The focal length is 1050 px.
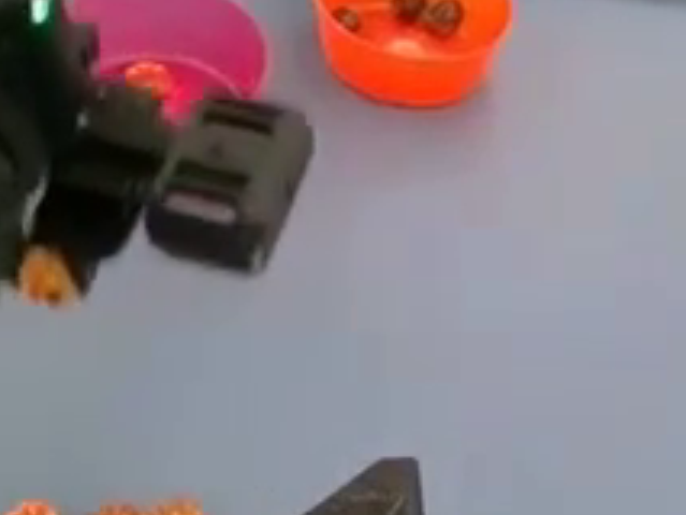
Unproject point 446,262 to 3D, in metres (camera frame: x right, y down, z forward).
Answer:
(0.055, 0.003, 0.547)

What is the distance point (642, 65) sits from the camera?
67.7cm

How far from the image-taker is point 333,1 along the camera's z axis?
0.657m

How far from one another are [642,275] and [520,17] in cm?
22.2

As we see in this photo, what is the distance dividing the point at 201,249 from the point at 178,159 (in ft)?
0.083

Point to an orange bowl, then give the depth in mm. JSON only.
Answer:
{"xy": [410, 14], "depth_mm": 674}

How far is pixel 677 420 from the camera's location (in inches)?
19.53

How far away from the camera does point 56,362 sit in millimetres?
484

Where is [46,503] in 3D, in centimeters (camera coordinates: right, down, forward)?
(-11.8, 10.1, 43.8)

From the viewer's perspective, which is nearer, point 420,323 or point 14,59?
point 14,59

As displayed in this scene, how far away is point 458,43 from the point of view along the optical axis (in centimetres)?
66.2

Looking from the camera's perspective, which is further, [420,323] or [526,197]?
[526,197]

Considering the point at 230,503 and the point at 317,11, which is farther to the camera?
the point at 317,11

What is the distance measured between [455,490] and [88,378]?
170 millimetres

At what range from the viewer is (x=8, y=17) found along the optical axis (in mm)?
263

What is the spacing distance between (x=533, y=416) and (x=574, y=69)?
0.270 m

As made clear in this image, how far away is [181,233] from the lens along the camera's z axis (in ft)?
0.963

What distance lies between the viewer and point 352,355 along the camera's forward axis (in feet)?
1.648
